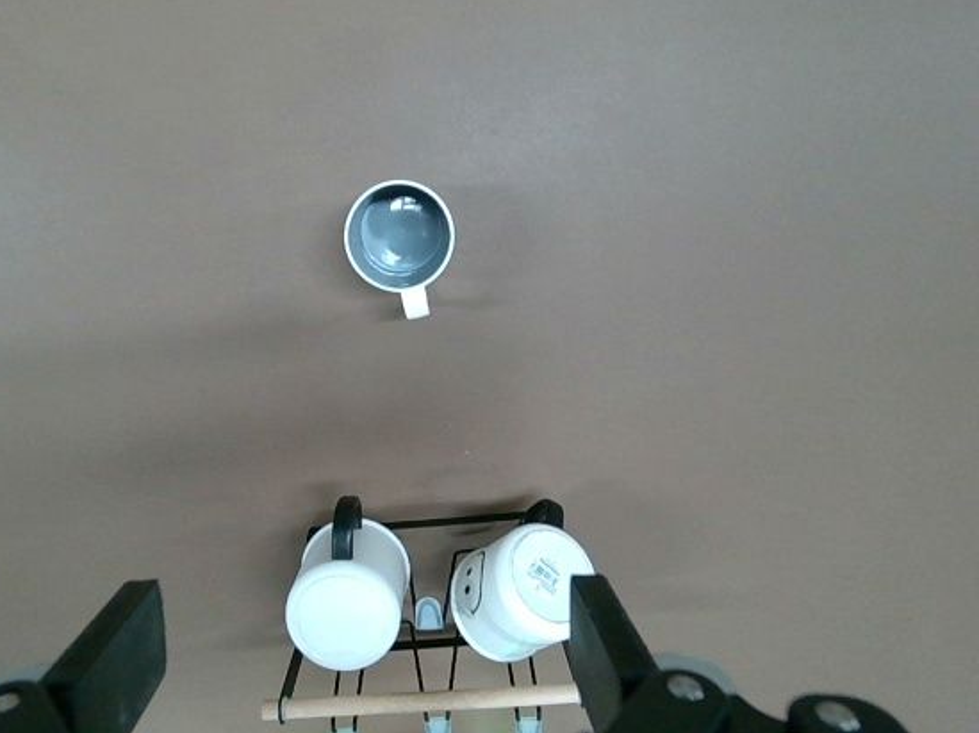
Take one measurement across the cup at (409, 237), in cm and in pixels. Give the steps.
True span ≈ 8.5 cm
Opposite edges: (370, 281), (443, 201)
Span in pixels = √((443 - 370)² + (281 - 201)²) = 108 px
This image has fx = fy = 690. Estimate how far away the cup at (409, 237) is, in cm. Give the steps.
Depth = focal length · true span / span in pixels = 690 · 8.5 / 108 = 54.3 cm
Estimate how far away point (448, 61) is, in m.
0.579
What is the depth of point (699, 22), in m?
0.569
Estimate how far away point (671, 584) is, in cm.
66.8
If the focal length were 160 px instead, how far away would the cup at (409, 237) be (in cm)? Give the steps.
Depth = focal length · true span / span in pixels = 160 · 8.5 / 108 = 12.6 cm
